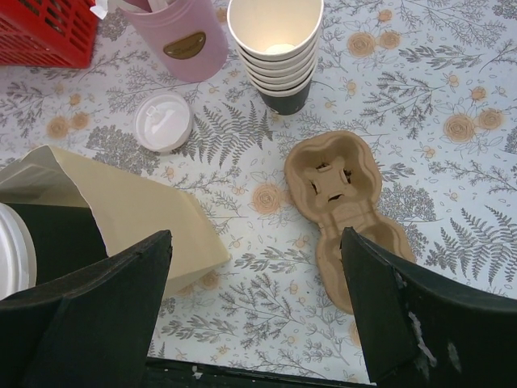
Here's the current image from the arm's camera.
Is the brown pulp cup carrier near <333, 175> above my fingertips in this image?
Yes.
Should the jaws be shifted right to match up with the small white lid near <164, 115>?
No
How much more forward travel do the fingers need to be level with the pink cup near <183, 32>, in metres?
Around 0.317 metres to go.
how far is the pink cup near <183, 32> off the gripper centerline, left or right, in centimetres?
That's 9.1 centimetres to the left.
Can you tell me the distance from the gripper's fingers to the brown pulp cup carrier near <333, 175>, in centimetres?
About 29.1 centimetres.
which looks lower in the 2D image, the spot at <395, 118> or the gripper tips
In the 2D image, the gripper tips appear lower than the spot at <395, 118>.
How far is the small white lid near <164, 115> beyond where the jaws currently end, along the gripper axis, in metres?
Around 0.323 metres forward.
